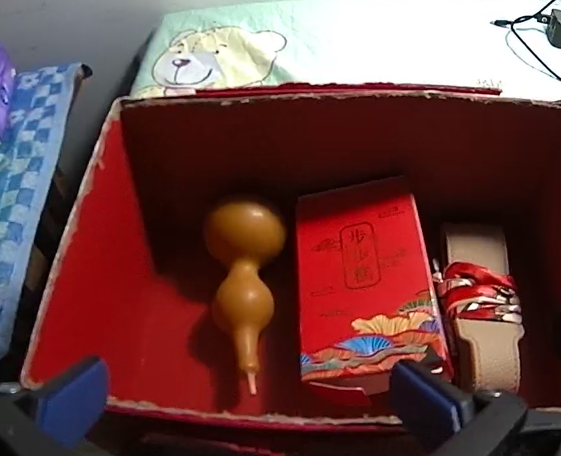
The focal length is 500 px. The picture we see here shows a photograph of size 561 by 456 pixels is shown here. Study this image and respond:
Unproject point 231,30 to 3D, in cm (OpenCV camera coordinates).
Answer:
(-6.3, -26.5, 63.1)

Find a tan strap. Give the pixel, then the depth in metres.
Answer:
(491, 353), 0.270 metres

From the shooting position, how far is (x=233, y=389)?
300mm

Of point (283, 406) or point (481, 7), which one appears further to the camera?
point (481, 7)

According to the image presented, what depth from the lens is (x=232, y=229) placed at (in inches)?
12.47

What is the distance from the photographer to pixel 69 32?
62.7 cm

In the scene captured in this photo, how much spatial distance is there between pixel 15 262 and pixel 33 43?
406 millimetres

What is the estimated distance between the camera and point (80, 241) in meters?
0.24

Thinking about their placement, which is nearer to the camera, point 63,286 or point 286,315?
point 63,286

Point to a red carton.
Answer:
(364,293)

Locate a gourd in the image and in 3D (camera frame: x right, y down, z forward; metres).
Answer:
(242, 267), at (-0.024, 0.025, 0.318)

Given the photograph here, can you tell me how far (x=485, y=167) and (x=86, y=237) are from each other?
246 millimetres

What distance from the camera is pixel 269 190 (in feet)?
1.11

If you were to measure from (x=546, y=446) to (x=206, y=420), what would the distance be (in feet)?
0.40

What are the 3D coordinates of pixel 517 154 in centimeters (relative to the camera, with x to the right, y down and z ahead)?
(15.3, -4.8, 29.4)

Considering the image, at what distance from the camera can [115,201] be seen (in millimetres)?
288

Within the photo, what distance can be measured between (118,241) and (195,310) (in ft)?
0.25

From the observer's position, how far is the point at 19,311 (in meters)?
0.38

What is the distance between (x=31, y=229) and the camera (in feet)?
1.38

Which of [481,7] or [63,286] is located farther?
[481,7]
